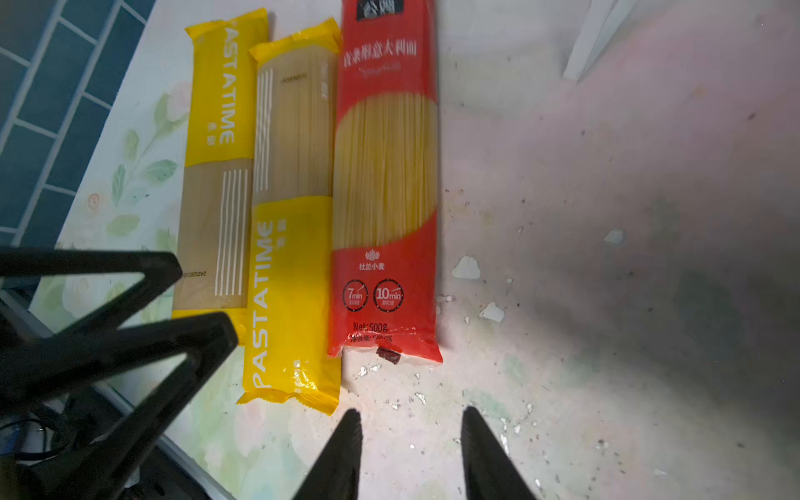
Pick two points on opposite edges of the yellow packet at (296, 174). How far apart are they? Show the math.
True size ≈ 29.8 cm
Edges: (289, 398), (301, 31)
Size in the image = √((301 − 289)² + (398 − 31)²) = 367 px
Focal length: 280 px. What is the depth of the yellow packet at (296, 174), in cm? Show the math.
Depth = focal length × true size ÷ size in the image = 280 × 29.8 ÷ 367 = 22.7 cm
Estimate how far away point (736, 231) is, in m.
0.176
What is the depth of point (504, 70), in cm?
22.8
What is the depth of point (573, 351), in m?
0.191
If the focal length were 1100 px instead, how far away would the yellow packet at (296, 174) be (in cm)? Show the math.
Depth = focal length × true size ÷ size in the image = 1100 × 29.8 ÷ 367 = 89.3 cm
